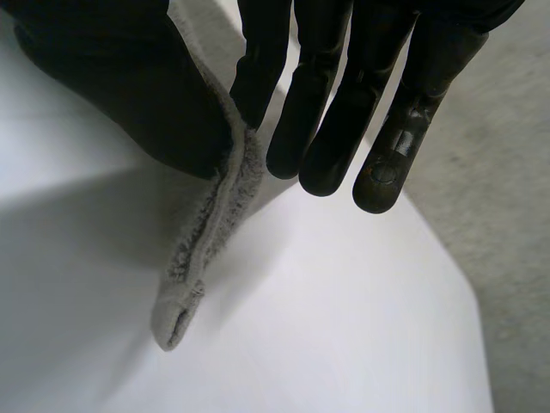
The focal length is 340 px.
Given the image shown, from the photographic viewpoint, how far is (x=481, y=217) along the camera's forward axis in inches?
24.10

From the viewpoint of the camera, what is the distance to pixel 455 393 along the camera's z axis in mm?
367

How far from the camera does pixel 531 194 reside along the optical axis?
1.864ft

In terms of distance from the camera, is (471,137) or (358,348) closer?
(358,348)

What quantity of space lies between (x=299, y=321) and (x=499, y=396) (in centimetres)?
70.9

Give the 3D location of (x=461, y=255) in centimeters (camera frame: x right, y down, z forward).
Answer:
(36.5, 9.9, 64.6)

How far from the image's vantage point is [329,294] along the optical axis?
0.928ft

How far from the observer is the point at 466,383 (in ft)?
1.32

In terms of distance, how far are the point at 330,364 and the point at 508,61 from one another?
1.824ft

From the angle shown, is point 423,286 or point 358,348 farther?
point 423,286

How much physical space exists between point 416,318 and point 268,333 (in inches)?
9.53

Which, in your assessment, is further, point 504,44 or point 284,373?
point 504,44

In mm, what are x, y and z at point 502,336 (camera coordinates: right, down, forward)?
(451, 261, 657)

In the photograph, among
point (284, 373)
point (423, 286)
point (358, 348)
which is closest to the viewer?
point (284, 373)

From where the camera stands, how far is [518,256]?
0.60 meters

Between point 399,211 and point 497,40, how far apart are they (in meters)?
0.31

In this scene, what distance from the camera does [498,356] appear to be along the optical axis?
0.67m

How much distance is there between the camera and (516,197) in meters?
0.58

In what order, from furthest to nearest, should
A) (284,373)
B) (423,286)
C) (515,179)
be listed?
(515,179)
(423,286)
(284,373)

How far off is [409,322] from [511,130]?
398 millimetres

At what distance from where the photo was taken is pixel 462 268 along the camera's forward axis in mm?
652

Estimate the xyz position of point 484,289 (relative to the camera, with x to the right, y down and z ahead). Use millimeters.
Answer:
(409, 165, 646)

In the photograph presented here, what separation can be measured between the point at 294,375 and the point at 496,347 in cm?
65.4
